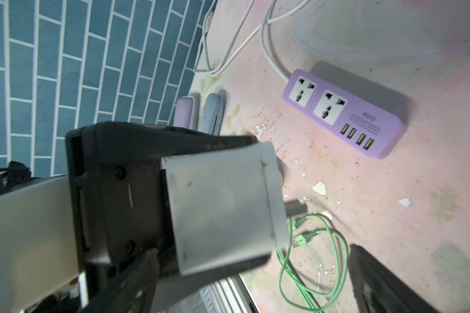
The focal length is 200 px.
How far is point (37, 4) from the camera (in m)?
0.413
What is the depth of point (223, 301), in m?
0.424
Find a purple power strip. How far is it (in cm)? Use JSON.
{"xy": [358, 122], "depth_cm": 23.1}
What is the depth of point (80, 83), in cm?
51.8
